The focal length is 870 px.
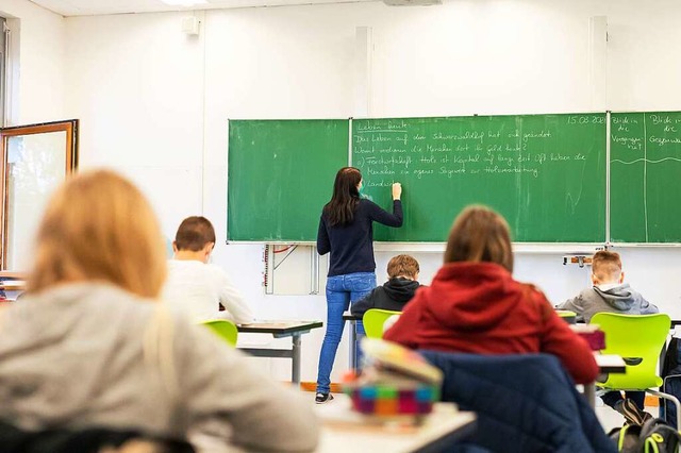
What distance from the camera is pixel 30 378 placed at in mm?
1140

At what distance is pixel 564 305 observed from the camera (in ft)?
15.2

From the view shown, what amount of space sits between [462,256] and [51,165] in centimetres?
576

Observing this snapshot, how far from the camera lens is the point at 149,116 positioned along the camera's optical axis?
7.39 m

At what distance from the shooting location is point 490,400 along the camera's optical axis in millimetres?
2004

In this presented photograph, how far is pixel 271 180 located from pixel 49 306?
5666 mm

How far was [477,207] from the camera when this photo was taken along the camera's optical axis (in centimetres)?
233

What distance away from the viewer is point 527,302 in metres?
2.21

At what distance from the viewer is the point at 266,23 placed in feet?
23.4

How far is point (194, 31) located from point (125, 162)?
49.4 inches

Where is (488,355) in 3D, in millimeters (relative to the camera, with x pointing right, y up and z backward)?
(343, -299, -2012)

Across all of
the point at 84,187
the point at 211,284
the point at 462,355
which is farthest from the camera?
the point at 211,284

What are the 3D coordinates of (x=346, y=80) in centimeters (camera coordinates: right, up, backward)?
(5, 116, -693)

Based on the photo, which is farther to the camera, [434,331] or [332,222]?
[332,222]

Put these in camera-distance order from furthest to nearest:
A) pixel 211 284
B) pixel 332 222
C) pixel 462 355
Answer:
pixel 332 222, pixel 211 284, pixel 462 355

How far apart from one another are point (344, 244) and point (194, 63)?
2.25 metres

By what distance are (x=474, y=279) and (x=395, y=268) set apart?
8.81 ft

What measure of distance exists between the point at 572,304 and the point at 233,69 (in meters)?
3.77

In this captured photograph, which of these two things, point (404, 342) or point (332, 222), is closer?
point (404, 342)

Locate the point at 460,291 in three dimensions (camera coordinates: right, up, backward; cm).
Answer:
(30, -16, -218)

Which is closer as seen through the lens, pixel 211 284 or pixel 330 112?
pixel 211 284

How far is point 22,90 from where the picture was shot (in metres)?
7.23

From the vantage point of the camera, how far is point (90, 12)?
7523 mm
